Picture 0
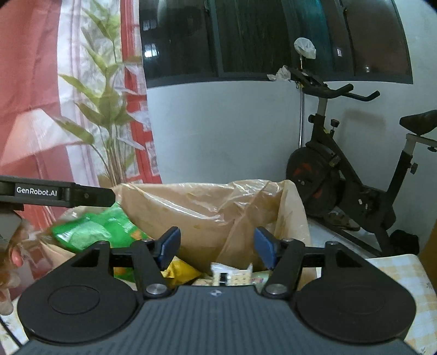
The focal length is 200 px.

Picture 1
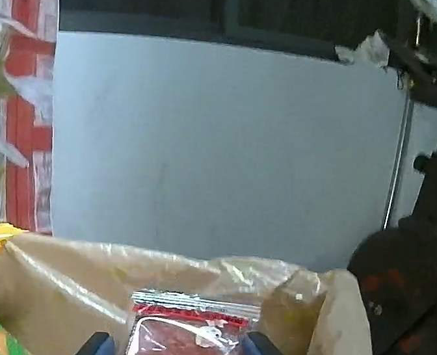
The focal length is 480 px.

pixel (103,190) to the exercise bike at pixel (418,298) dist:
0.858 meters.
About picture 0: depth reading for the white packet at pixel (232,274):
0.199 meters.
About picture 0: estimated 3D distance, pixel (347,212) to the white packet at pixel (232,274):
1.106 meters.
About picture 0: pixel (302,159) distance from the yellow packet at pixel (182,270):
1.166 meters.
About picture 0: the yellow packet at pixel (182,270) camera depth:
0.308 meters.
